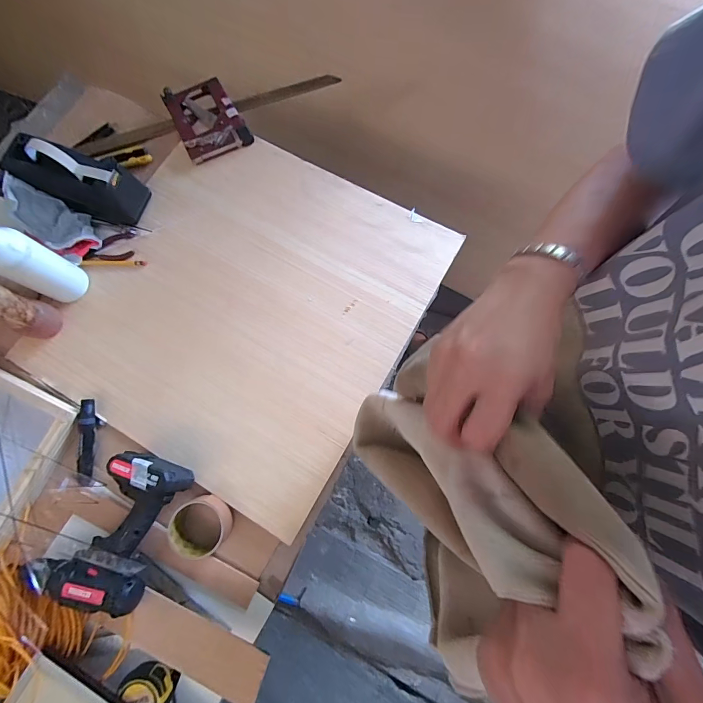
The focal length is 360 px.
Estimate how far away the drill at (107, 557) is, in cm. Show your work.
Opposite edges: (149, 453), (77, 610)
Actual span across the view ≈ 25.4 cm
Apparent span = √((149 - 77)² + (610 - 453)²) = 173 px
Depth = focal length × actual span / apparent span = 360 × 25.4 / 173 = 52.9 cm
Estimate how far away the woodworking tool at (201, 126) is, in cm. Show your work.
Opposite edges: (166, 88), (203, 162)
Actual span across the view ≈ 16.6 cm
Apparent span = √((203 - 166)² + (162 - 88)²) = 83 px
Depth = focal length × actual span / apparent span = 360 × 16.6 / 83 = 72.0 cm
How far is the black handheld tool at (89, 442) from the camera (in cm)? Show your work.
Opposite edges: (89, 399), (89, 485)
Actual span across the view ≈ 14.0 cm
Apparent span = 485 - 399 = 86 px
Depth = focal length × actual span / apparent span = 360 × 14.0 / 86 = 58.6 cm
